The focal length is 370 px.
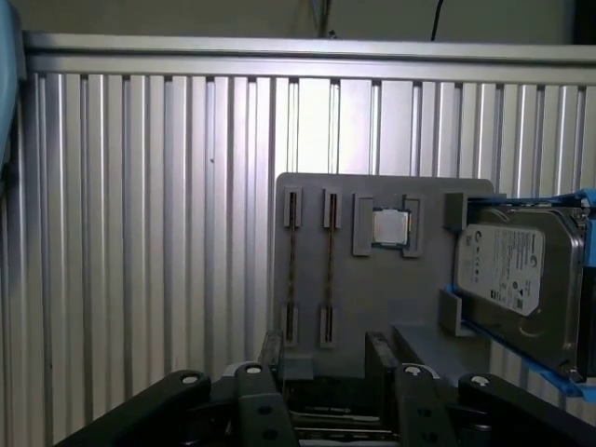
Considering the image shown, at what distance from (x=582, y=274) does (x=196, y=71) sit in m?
0.339

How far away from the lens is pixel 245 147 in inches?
13.78

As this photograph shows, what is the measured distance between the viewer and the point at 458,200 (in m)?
0.317

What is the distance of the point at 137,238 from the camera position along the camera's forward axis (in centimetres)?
35.4

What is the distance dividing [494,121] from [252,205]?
245 mm

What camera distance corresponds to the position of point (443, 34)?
14.07 inches

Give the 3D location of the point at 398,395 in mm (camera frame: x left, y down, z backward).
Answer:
(-26, 44, -96)

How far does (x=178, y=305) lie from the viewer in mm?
359

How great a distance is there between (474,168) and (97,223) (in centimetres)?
36.8

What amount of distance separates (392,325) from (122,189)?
29.1 centimetres

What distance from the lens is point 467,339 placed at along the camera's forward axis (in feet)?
1.170

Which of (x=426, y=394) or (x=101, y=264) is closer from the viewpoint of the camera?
(x=426, y=394)

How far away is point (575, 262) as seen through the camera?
206 mm

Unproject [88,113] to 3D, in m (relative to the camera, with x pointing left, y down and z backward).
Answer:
(0.200, -0.109, -0.347)

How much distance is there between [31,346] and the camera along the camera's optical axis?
14.20 inches

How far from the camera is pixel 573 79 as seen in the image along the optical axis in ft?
1.143

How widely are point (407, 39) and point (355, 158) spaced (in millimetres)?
126

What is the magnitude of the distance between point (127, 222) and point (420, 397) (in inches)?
13.10

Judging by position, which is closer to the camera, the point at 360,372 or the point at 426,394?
the point at 426,394

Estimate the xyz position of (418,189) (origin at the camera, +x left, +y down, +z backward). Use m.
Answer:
(-0.112, -0.036, -0.345)
